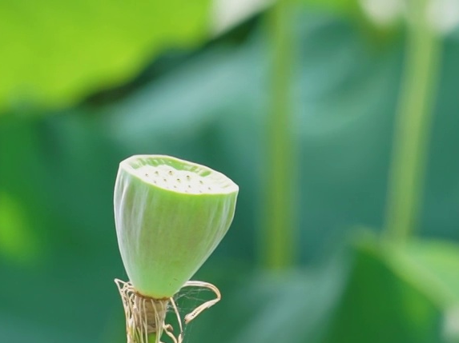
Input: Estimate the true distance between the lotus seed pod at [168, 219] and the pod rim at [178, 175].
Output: 30 millimeters
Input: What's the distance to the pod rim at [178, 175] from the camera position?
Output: 882 millimeters
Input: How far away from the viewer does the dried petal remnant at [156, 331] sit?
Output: 910 millimeters
